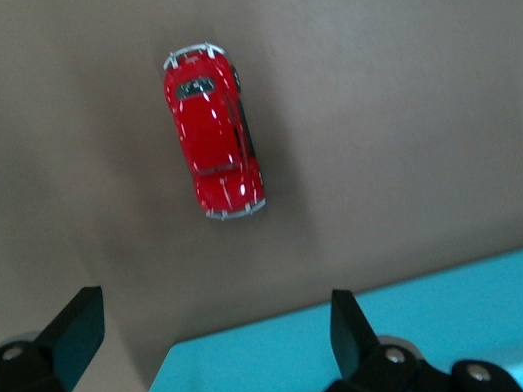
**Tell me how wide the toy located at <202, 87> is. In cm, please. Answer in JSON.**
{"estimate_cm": 4.3}

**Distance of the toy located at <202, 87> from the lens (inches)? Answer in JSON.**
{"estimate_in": 8.9}

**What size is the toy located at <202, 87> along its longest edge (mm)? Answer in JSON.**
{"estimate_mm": 113}

